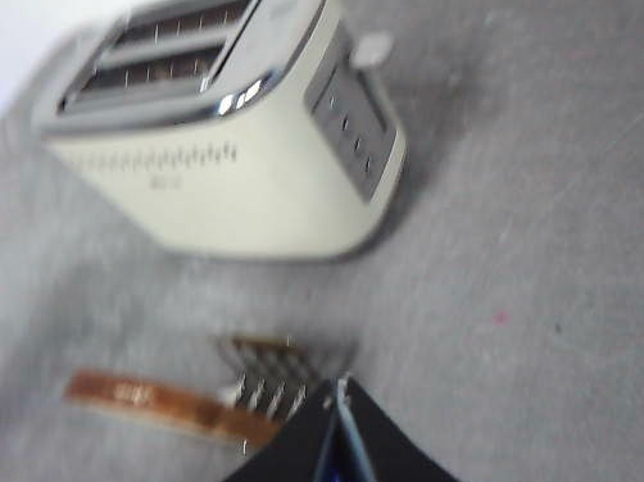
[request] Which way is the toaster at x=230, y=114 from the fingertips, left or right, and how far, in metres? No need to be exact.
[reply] Laterally, the toaster at x=230, y=114 lies away from the gripper tips by 0.06 m to the left.
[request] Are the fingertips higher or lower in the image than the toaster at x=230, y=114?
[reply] The fingertips are lower in the image.
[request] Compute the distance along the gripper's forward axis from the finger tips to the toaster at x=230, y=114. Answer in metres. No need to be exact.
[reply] Only counting the approach direction, the toaster at x=230, y=114 is forward of the fingertip plane by 0.25 m.
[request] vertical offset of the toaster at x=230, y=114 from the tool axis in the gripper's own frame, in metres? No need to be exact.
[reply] The TCP, moving up or down in the gripper's frame to center on the toaster at x=230, y=114, needs to go 0.04 m up.
